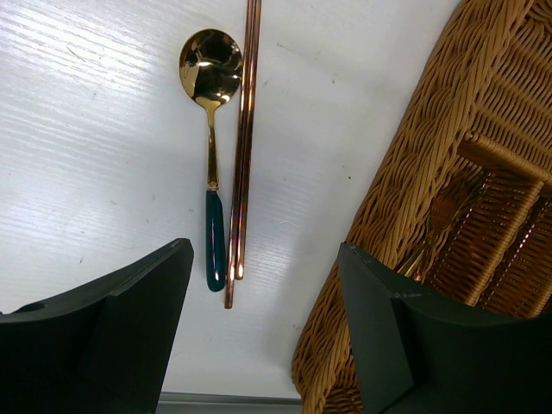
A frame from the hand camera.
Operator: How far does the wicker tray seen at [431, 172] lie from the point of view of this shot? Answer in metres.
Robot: 0.218 m from the camera.
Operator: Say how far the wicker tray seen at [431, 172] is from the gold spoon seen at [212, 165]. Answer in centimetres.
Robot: My estimate is 14.6 cm.
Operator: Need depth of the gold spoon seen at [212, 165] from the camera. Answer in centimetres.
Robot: Roughly 23.5 cm.
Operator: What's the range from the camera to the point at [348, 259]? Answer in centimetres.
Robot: It's 13.0 cm away.
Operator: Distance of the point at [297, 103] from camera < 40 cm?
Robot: Yes.
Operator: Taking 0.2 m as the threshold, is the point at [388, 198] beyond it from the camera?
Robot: Yes.
